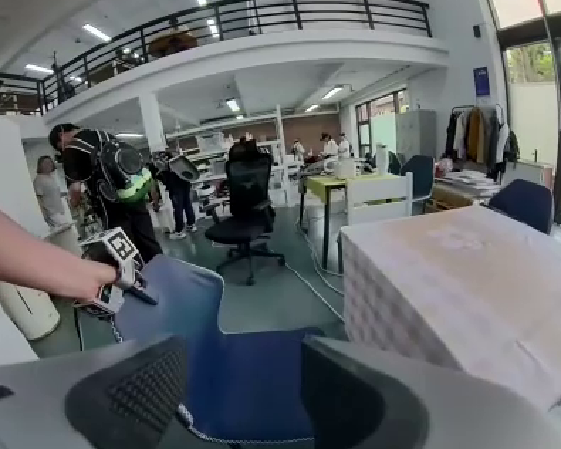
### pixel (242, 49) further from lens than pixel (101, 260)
Yes.

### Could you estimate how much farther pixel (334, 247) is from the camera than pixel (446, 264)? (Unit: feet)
5.7

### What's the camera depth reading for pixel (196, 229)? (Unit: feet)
10.8

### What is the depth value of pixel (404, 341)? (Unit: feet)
1.3

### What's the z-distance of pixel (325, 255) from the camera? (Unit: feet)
5.9

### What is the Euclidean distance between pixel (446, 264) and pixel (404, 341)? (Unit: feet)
0.7

